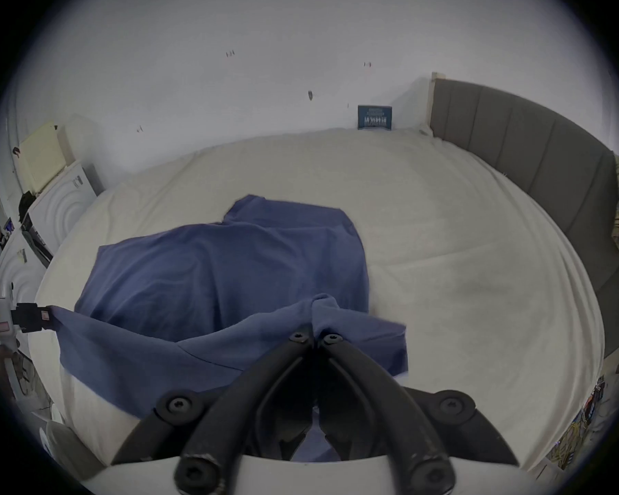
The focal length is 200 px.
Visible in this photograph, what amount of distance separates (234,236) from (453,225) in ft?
1.218

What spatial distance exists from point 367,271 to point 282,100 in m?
0.883

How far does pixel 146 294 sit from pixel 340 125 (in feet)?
3.230

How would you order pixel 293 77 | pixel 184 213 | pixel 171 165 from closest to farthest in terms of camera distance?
pixel 184 213
pixel 293 77
pixel 171 165

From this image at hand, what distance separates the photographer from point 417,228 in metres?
0.286

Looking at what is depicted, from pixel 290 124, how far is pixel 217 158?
1.315 ft

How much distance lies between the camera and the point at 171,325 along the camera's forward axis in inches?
8.40

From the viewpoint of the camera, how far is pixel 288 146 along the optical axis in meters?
0.629

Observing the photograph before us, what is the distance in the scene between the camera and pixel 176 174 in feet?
1.999

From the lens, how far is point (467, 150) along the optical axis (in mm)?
493

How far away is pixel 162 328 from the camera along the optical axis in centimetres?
21.0

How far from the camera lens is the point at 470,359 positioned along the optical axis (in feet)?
0.483

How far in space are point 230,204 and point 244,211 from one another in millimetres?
94

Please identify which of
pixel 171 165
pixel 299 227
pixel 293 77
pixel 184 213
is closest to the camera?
pixel 299 227

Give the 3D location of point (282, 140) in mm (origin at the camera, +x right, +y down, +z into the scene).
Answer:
(-113, -439, 717)

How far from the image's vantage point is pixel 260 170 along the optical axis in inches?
19.63

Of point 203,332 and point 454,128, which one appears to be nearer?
point 203,332

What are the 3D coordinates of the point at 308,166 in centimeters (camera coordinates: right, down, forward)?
(-0.3, -21.2, 48.1)

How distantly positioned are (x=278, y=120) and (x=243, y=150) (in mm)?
284

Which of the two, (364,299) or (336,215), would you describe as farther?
(336,215)

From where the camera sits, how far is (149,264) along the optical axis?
28.9cm

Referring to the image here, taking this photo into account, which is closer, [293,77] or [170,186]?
[170,186]

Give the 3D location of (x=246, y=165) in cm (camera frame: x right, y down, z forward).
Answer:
(-19.3, -25.1, 54.3)
